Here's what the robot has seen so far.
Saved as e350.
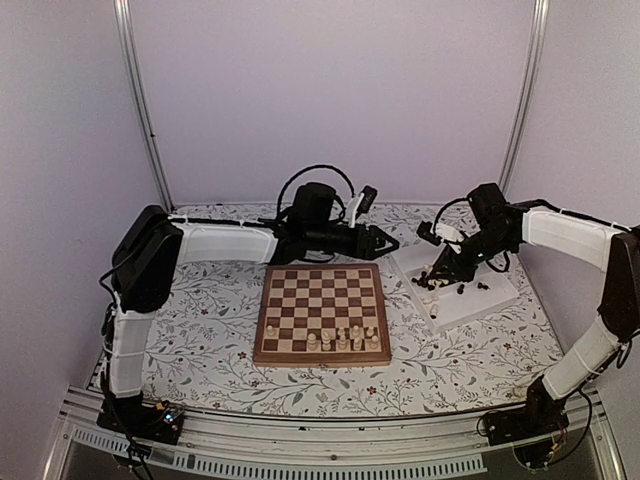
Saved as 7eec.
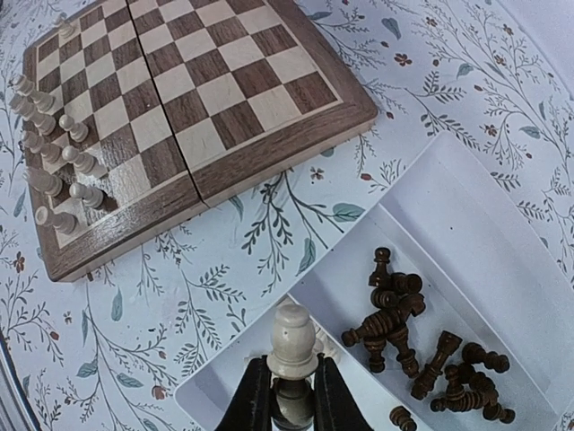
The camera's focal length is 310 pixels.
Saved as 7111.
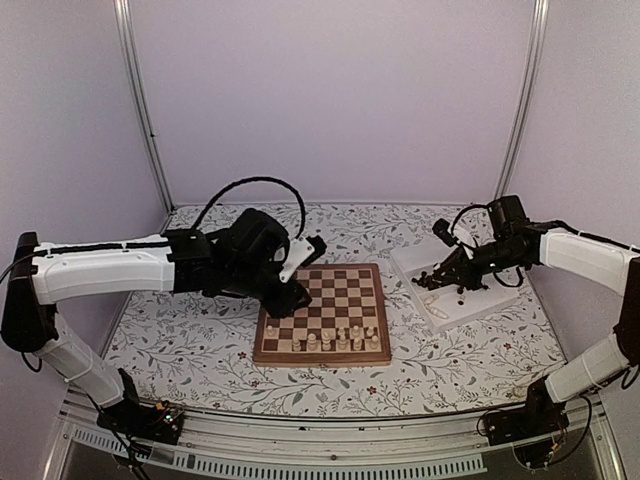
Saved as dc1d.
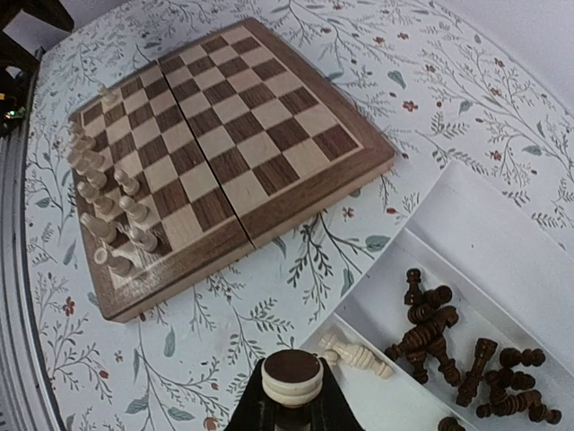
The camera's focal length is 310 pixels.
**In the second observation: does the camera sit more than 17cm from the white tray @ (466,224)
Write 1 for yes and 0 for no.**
1

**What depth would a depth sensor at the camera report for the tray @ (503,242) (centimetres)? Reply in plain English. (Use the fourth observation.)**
The tray @ (503,242) is at a depth of 22.6cm.

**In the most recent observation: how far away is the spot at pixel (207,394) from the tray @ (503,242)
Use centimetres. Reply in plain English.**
The tray @ (503,242) and the spot at pixel (207,394) sit about 28.1cm from each other.

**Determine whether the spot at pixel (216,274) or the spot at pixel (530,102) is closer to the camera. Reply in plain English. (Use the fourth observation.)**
Depth-wise, of the spot at pixel (216,274) and the spot at pixel (530,102), the nearer is the spot at pixel (216,274).

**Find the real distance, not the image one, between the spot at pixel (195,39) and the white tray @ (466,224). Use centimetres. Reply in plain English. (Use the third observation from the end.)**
The segment joining the spot at pixel (195,39) and the white tray @ (466,224) has a length of 27.3cm.

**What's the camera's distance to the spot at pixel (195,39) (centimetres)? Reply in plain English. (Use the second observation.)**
The distance from the camera to the spot at pixel (195,39) is 22.5cm.

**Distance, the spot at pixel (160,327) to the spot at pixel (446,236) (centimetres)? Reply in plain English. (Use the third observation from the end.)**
The spot at pixel (446,236) lies at a distance from the spot at pixel (160,327) of about 22.8cm.

